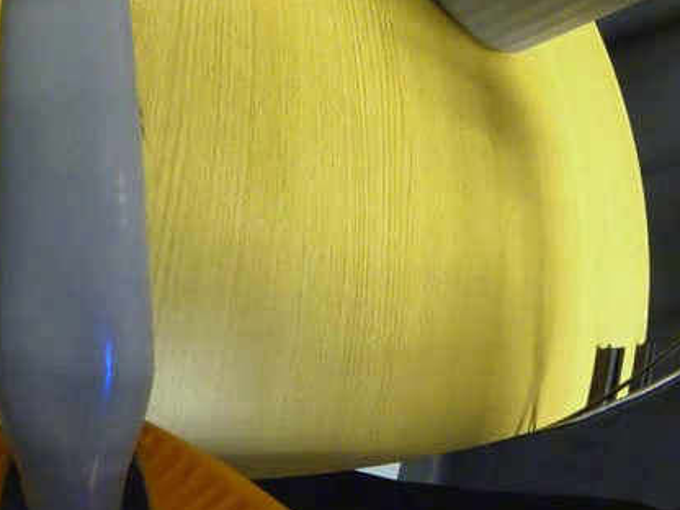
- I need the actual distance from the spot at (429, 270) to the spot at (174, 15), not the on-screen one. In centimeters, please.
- 21.4 centimetres
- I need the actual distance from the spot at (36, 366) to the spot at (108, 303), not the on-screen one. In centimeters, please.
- 2.0 centimetres
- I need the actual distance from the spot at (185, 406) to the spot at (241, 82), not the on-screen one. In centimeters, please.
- 17.2 centimetres
